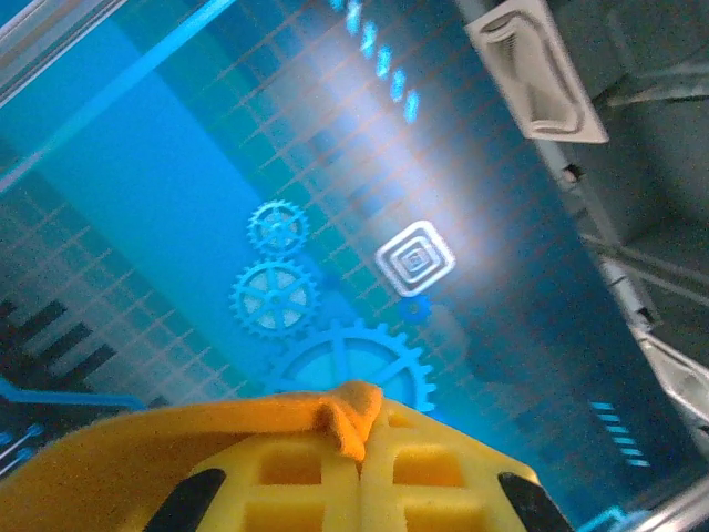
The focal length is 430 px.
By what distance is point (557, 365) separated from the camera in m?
0.70

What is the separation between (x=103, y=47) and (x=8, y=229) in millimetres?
256

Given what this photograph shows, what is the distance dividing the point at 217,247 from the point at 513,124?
0.43 m

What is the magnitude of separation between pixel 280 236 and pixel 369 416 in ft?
1.70

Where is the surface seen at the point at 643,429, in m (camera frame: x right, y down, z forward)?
(0.509, 0.289, 0.751)

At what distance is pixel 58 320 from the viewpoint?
574 millimetres

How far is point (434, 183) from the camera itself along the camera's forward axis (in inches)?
23.10

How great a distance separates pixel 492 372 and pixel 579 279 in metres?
0.20

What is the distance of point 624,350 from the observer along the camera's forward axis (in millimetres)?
699

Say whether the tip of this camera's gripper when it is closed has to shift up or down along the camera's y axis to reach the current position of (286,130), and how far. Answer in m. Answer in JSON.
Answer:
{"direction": "up", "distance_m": 0.205}

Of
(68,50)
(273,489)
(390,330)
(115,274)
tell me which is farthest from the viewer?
(390,330)

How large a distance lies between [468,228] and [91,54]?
514 mm

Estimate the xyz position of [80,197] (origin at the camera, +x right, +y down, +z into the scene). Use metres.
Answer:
(-0.342, -0.084, 0.533)

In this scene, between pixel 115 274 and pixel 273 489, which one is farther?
pixel 115 274

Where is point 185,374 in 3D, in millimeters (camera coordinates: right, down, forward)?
(-245, 157, 622)

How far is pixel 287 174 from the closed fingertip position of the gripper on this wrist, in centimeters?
49.9

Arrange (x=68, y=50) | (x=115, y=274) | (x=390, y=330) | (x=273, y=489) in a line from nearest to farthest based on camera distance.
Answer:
(x=273, y=489)
(x=68, y=50)
(x=115, y=274)
(x=390, y=330)

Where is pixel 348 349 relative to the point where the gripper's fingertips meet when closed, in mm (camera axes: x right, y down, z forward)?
(-10, 92, 554)

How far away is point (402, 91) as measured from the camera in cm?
54.6

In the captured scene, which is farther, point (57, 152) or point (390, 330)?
point (390, 330)

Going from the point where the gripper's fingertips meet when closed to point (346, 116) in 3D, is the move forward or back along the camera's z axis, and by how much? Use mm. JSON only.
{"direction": "forward", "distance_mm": 454}

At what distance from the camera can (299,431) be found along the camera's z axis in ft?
0.25

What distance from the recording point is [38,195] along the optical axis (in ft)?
1.72

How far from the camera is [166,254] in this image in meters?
0.57

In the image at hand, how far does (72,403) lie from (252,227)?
0.37 meters

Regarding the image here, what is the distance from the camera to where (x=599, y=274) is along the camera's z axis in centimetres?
65.3

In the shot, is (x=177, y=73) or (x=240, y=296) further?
(x=240, y=296)
